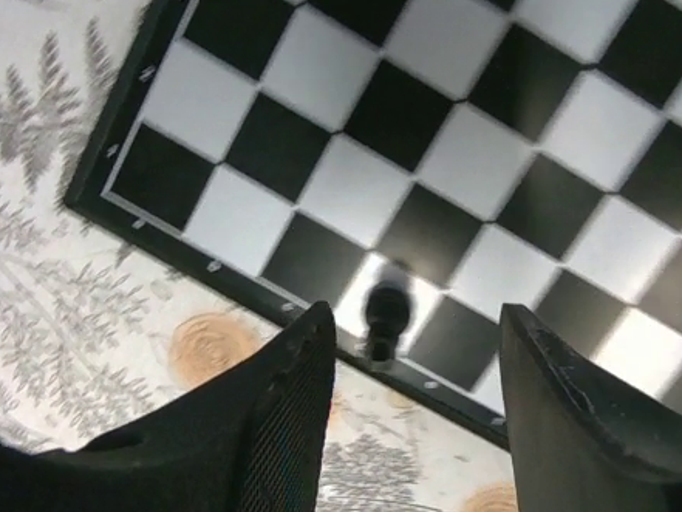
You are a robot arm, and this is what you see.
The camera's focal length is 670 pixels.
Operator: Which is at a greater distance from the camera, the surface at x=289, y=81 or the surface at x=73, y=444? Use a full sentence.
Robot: Of the surface at x=289, y=81 and the surface at x=73, y=444, the one farther from the camera is the surface at x=73, y=444.
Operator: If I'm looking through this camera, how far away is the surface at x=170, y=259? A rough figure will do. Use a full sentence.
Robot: Measured from the camera, the surface at x=170, y=259 is 26 centimetres away.
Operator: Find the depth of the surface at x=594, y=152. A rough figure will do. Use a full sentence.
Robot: In this image, the depth of the surface at x=594, y=152 is roughly 23 centimetres.
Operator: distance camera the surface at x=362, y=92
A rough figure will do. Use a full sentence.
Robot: The scene depth at the surface at x=362, y=92 is 23 centimetres.
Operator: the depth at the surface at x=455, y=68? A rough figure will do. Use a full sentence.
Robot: The scene depth at the surface at x=455, y=68 is 22 centimetres.
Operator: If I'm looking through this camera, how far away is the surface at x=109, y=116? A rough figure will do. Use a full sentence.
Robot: Measured from the camera, the surface at x=109, y=116 is 25 centimetres away.
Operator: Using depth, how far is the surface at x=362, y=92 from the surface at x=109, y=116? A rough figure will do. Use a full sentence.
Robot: From the surface at x=362, y=92 to the surface at x=109, y=116 it is 9 centimetres.
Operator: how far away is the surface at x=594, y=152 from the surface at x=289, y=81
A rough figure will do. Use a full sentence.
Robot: The distance of the surface at x=289, y=81 from the surface at x=594, y=152 is about 11 centimetres.
